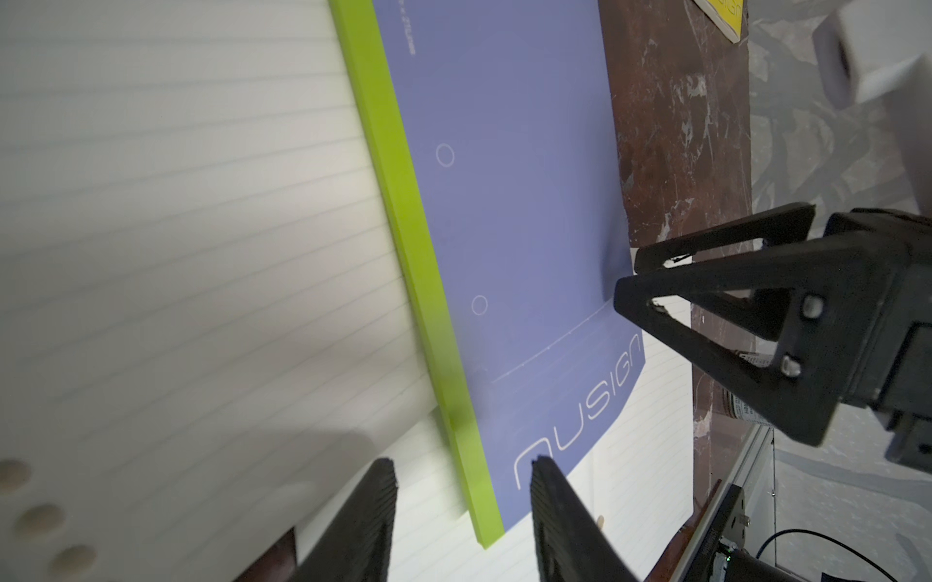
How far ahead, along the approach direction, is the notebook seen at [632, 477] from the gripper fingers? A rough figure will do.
8 centimeters
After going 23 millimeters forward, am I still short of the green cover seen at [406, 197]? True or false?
true
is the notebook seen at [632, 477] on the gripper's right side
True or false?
true
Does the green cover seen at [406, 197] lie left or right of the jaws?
left
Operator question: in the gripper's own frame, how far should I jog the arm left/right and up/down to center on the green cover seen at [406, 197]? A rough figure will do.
2 centimeters to the left, then 7 centimeters up
